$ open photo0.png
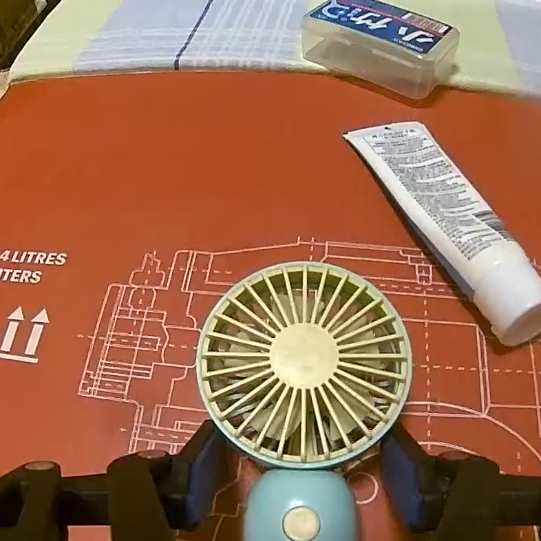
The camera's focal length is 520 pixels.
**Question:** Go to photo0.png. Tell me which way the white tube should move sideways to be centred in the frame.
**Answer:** Left

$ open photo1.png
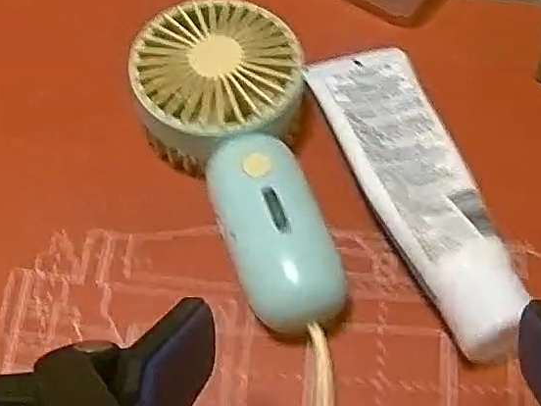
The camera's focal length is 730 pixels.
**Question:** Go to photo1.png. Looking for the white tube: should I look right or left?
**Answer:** Right

